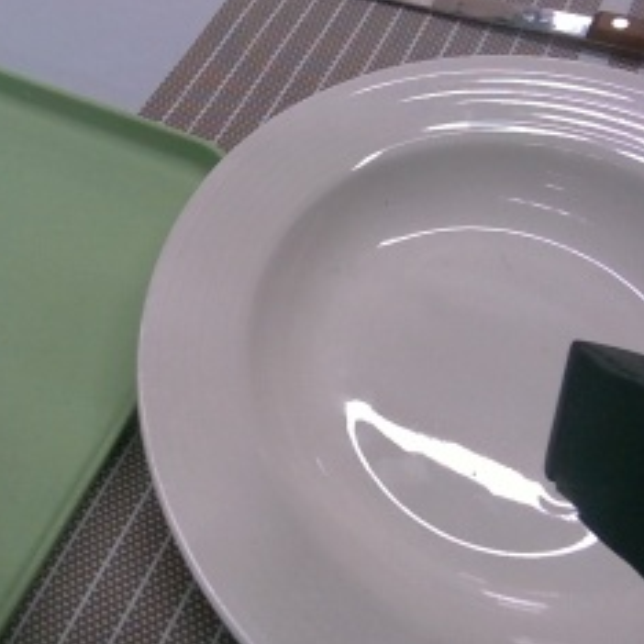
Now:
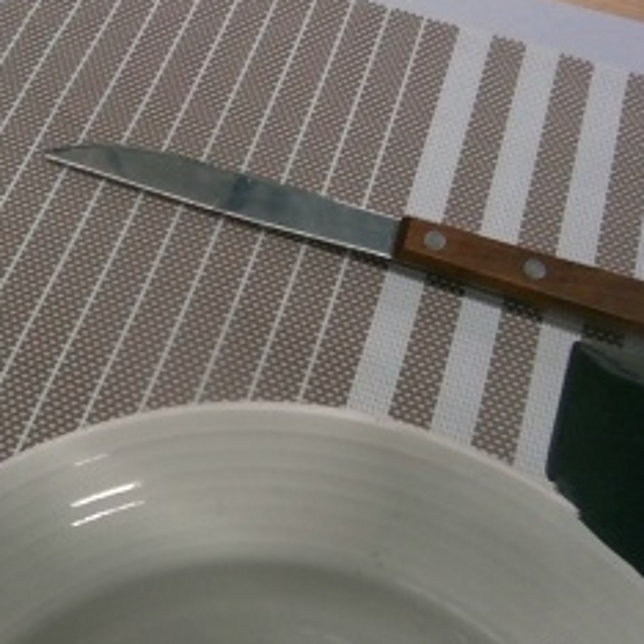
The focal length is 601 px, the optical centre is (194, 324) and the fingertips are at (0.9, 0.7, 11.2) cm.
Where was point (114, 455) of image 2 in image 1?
[390, 84]
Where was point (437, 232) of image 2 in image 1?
[623, 18]
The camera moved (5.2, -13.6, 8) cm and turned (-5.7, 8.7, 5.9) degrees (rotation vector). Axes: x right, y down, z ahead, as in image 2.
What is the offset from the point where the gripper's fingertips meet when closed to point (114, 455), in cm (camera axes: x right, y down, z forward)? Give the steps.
In image 1: (390, 84)
Lens distortion: small
Corrected for the turn = (390, 84) rotated by (5.7, -8.7, -5.9) degrees = (271, 7)
Shift in y = 7 - 455 = -448 px
Pixels from centre = 7 - 324 = -317 px
Depth = (focal length · move down - pixels from centre · move ahead) / shift = (601 · (-13.6) - (-317) · 8) / (-448) = (-8173.6 - (-2536)) / (-448) = -5637.6 / (-448) = 12.6 cm
Right of the camera = (x - centre x) · depth / focal length = (114 - 194) · 12.6 / 601 = -1.7 cm
Down from the camera = (y - centre y) · depth / focal length = (455 - 324) · 12.6 / 601 = 2.7 cm
Offset = (right, down, depth) - fingertips = (-1.7, 2.7, 12.6) - (0.9, 0.7, 11.2) = (-2.6, 2.0, 1.4) cm
Would the fingertips close on that exact spot? no
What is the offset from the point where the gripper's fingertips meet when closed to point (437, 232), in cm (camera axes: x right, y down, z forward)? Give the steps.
In image 1: (623, 18)
Lens distortion: small
Corrected for the turn = (623, 18) rotated by (5.7, -8.7, -5.9) degrees = (484, -68)
Shift in y = -68 - 232 = -300 px
Pixels from centre = -68 - 324 = -392 px
Depth = (focal length · move down - pixels from centre · move ahead) / shift = (601 · (-13.6) - (-392) · 8) / (-300) = (-8173.6 - (-3136)) / (-300) = -5037.6 / (-300) = 16.8 cm
Right of the camera = (x - centre x) · depth / focal length = (437 - 194) · 16.8 / 601 = 6.8 cm
Down from the camera = (y - centre y) · depth / focal length = (232 - 324) · 16.8 / 601 = -2.6 cm
Offset = (right, down, depth) - fingertips = (6.8, -2.6, 16.8) - (0.9, 0.7, 11.2) = (5.9, -3.3, 5.6) cm
Would the fingertips close on that exact spot? no
